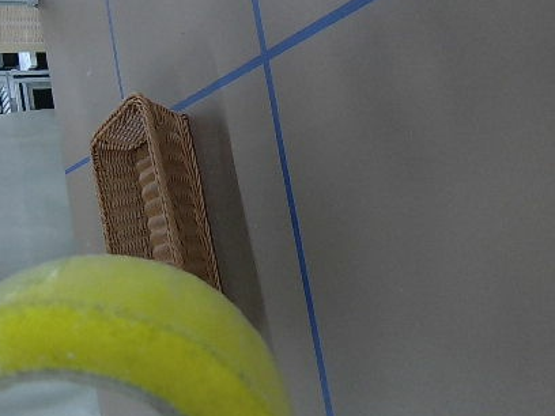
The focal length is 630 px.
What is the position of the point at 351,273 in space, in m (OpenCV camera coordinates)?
(0.063, 0.056, 0.556)

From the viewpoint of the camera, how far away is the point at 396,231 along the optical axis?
503 mm

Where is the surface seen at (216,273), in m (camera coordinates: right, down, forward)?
(-0.072, 0.078, 0.749)

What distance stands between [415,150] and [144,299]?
0.385m

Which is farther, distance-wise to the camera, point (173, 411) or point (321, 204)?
point (321, 204)

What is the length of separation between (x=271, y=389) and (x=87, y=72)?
1044 millimetres

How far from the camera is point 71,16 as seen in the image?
111.4 centimetres

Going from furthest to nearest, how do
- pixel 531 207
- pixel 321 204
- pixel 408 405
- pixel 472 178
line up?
pixel 321 204 → pixel 408 405 → pixel 472 178 → pixel 531 207

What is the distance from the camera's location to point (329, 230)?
0.572m

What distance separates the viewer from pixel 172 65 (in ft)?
2.591

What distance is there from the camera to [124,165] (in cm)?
91.3

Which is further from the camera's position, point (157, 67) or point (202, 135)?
point (157, 67)

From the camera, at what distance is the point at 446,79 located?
44.1 centimetres

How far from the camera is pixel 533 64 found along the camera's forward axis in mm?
387

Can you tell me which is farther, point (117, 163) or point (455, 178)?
point (117, 163)

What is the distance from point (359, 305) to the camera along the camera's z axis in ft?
1.818

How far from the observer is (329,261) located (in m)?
0.579

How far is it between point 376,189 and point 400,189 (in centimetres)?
2.7

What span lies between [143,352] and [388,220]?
416mm

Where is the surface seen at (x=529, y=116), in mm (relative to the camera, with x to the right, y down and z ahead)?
(153, -56, 394)

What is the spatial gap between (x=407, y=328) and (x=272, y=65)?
27.2 cm

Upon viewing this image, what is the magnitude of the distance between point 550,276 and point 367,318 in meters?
0.178

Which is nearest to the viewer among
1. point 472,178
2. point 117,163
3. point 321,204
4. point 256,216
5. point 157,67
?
point 472,178
